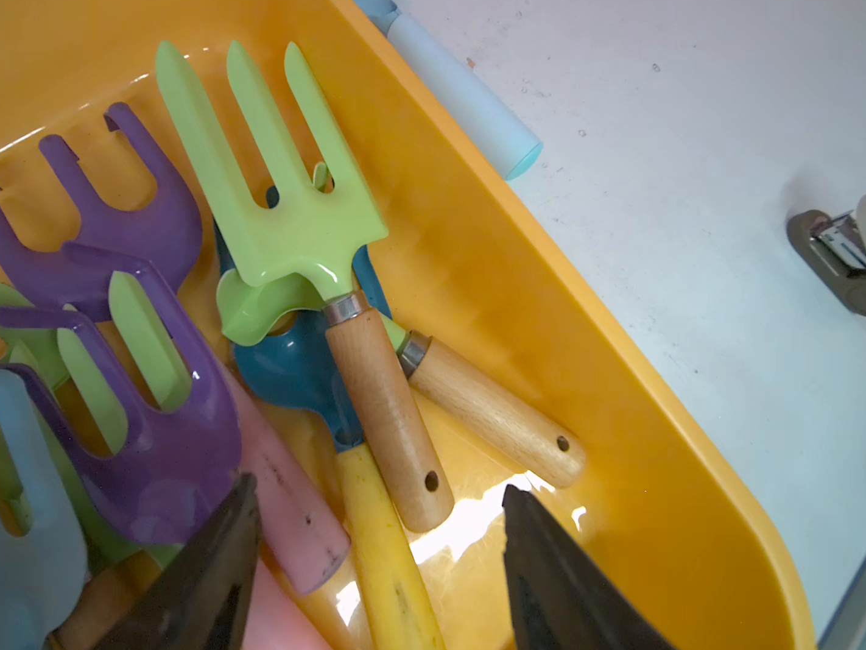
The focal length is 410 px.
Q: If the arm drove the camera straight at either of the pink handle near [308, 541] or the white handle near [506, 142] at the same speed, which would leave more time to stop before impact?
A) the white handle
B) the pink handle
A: A
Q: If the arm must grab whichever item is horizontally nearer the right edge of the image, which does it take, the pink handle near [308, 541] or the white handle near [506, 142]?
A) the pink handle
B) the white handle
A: B
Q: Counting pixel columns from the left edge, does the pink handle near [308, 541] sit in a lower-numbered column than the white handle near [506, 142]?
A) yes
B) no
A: A
